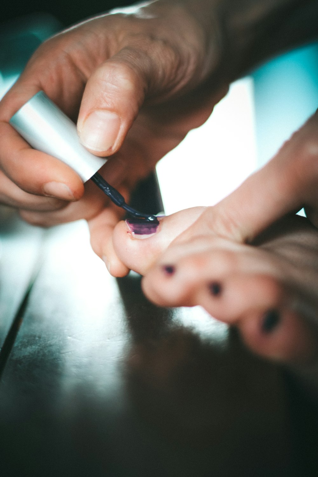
Checking: how far is the nail polish brush from my camera right now (cm)?
15.0
